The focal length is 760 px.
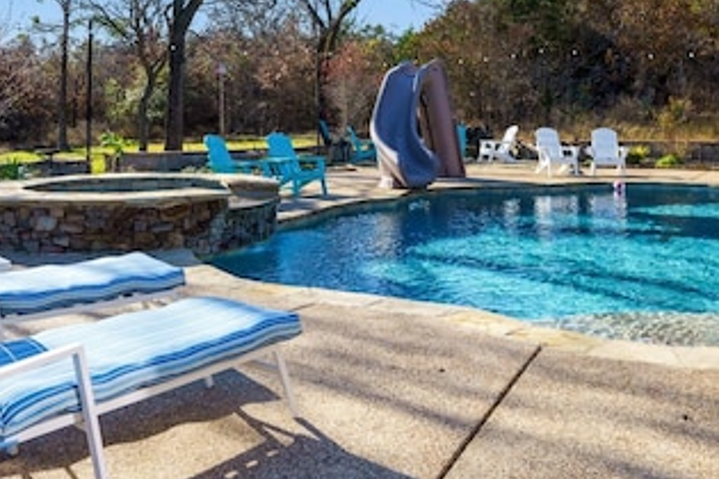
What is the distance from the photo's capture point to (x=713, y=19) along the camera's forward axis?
2037cm

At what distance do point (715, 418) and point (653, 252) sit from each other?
5538 mm

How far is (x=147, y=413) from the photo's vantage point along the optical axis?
134 inches

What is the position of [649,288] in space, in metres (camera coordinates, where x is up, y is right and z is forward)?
(-0.42, 2.60, 6.78)

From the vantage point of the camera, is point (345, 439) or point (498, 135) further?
point (498, 135)

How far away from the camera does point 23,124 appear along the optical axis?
22232 millimetres

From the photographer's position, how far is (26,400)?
2.49m

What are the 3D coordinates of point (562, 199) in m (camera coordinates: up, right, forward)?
(0.67, 3.29, 12.11)

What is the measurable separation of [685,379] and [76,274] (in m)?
3.16

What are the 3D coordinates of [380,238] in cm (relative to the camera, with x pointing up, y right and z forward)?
(4, 26, 925)

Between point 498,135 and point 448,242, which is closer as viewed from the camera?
point 448,242

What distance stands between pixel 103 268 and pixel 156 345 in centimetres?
158

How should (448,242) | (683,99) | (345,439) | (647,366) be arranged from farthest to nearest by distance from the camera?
(683,99)
(448,242)
(647,366)
(345,439)

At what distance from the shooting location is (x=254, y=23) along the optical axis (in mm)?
25738

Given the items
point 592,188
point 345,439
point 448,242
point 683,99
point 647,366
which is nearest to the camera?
point 345,439

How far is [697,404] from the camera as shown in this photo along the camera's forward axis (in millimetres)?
3270

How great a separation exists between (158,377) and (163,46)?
20890 mm

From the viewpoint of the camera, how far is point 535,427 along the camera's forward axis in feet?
10.1

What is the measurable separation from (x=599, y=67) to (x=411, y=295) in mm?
18175

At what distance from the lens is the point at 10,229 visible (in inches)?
294

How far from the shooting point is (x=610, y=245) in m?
8.72

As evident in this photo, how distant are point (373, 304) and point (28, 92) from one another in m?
19.0
